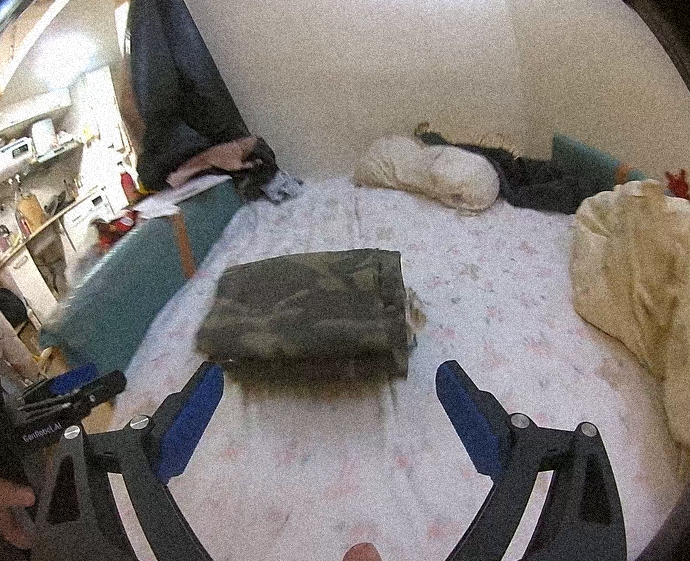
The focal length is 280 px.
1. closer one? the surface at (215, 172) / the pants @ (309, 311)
The pants @ (309, 311).
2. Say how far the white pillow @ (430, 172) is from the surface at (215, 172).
73.8cm.
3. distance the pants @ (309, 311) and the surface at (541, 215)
74.7cm.
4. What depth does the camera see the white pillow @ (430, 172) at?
82.8cm.
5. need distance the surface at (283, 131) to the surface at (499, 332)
122.8cm.
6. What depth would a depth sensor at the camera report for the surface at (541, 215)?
65.7cm.
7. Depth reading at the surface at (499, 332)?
36.6cm.
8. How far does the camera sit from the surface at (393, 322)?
33.6cm.
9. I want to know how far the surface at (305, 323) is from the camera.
32.6cm.
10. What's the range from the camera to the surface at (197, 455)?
26.6cm.
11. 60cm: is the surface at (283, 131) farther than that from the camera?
Yes.
